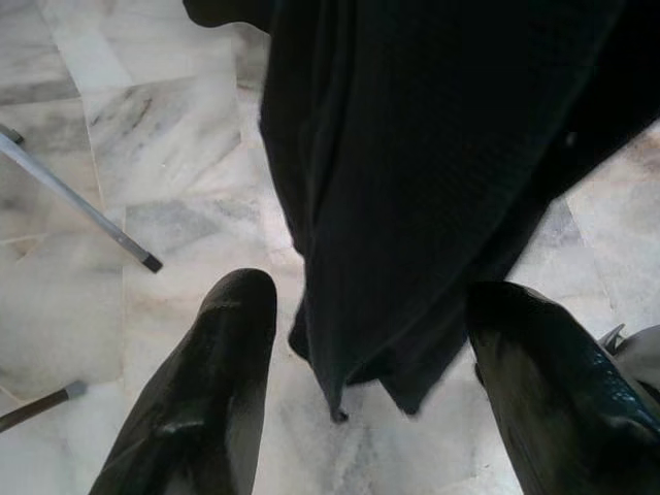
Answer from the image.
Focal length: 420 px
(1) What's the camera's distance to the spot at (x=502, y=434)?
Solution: Around 8.3 cm
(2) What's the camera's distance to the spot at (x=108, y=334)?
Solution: Around 73.5 cm
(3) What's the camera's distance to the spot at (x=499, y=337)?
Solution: Around 8.1 cm
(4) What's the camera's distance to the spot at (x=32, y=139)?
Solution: Around 89.3 cm
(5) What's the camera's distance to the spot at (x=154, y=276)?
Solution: Around 77.6 cm
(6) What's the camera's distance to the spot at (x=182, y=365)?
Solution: Around 6.3 cm
